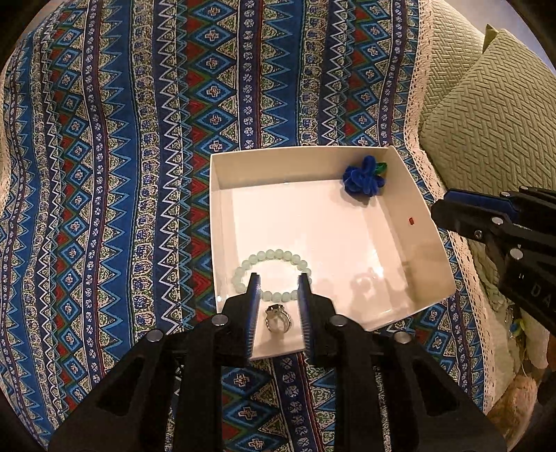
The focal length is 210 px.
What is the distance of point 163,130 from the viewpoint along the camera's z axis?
0.220 m

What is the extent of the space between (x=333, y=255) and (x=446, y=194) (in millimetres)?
122

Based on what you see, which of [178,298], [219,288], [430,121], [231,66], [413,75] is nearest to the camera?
[219,288]

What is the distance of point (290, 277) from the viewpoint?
0.634 ft

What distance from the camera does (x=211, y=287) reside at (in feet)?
0.604

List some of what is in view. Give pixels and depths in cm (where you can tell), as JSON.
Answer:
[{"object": "blue patterned cloth", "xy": [122, 173], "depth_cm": 21.6}, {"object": "blue fabric flower", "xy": [362, 177], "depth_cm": 21.6}, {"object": "white open box", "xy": [420, 223], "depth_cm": 18.1}, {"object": "silver ring", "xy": [278, 318]}, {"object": "cushion", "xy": [493, 115]}, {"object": "pale green bead bracelet", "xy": [270, 256]}]

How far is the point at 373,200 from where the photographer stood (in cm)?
24.0

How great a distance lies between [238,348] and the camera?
0.208ft

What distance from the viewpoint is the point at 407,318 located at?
17.8 centimetres

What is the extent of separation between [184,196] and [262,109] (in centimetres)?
14.5

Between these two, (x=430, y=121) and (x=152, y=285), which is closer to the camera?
(x=152, y=285)

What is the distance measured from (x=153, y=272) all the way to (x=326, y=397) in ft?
0.663

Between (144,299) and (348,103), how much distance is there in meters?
0.346

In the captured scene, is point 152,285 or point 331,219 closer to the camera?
point 152,285

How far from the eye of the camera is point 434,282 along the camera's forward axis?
16.4 centimetres

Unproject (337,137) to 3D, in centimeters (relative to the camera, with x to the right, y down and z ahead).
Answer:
(8.7, -12.7, 27.9)

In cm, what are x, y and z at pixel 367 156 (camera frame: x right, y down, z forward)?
(10.1, -7.9, 21.6)

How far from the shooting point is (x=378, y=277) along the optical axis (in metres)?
0.198
